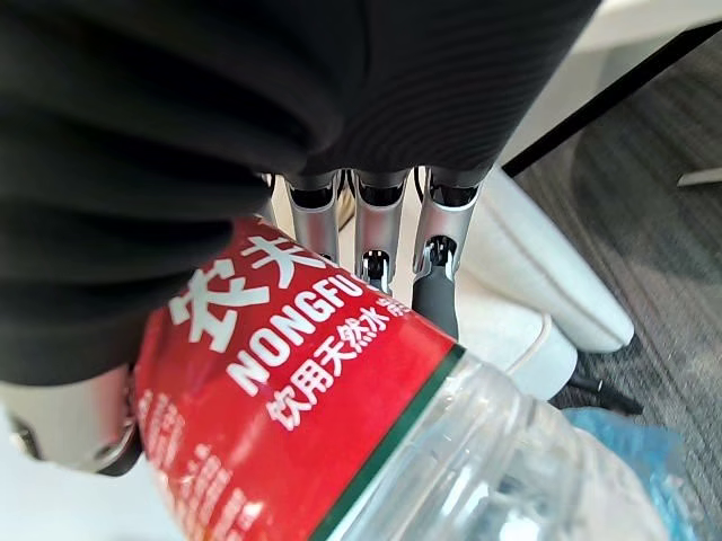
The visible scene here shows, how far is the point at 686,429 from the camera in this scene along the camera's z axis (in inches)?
18.25

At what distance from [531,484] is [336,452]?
4.0 cm

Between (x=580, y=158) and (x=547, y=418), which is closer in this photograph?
(x=547, y=418)

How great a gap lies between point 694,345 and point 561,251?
1.131 ft

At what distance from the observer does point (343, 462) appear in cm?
6.2

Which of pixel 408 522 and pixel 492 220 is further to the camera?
pixel 492 220

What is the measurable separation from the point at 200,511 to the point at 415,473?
0.141ft

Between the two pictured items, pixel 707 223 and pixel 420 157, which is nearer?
pixel 420 157

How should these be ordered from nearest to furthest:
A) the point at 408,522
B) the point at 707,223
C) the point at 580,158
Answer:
the point at 408,522, the point at 707,223, the point at 580,158

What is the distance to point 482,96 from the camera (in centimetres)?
6.2

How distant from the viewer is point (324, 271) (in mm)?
81

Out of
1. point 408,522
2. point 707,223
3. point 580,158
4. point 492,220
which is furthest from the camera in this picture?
point 580,158

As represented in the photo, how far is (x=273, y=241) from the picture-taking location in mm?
85

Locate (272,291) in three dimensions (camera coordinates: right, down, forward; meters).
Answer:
(-0.017, 0.002, 0.075)

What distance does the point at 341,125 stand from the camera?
0.064 m

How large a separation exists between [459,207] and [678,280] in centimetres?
64.0

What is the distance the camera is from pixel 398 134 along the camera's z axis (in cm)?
7.0

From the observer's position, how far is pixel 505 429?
0.234 feet

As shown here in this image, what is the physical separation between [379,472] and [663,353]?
0.659 meters

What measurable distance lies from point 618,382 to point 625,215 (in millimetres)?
319

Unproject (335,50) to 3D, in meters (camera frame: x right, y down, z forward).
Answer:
(-0.002, -0.033, 0.048)

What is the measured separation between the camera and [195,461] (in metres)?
0.067

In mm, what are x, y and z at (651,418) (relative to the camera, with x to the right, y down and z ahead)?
(443, 198, 499)
